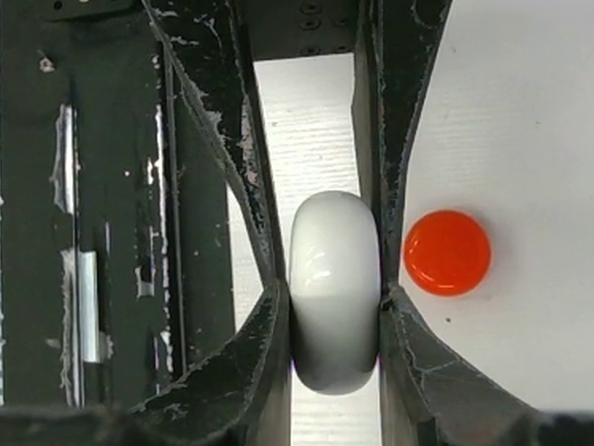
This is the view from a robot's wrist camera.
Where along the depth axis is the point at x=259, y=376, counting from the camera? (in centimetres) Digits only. 9.0
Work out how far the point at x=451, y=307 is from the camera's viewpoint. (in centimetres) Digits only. 35.1
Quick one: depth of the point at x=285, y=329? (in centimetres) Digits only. 11.6
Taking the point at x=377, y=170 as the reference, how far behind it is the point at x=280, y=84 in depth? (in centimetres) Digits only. 24.2
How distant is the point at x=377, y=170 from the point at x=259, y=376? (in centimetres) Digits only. 7.3
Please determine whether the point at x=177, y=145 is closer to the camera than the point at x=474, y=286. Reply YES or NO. NO.
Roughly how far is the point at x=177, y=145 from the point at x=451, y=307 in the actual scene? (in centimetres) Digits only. 20.0
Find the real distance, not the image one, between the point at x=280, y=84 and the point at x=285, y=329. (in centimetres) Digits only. 29.5
